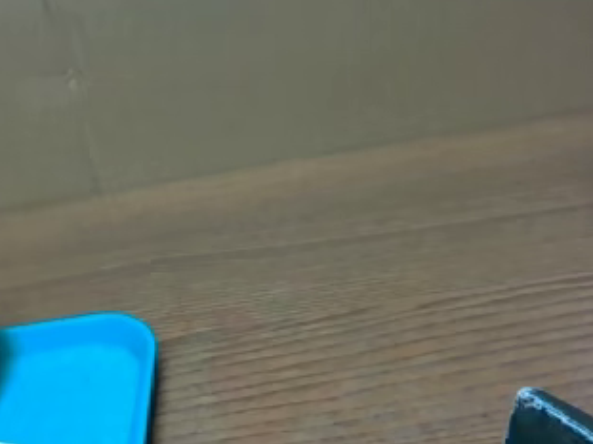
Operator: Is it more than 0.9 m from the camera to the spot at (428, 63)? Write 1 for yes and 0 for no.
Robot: 0
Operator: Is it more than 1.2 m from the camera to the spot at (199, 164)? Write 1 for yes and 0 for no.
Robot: 0
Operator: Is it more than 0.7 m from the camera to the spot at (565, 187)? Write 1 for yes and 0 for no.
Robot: 0
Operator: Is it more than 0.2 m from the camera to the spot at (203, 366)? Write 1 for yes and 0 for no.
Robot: 1
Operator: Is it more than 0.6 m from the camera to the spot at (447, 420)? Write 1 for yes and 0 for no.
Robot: 0
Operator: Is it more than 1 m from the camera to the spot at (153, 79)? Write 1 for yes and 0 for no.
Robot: 0
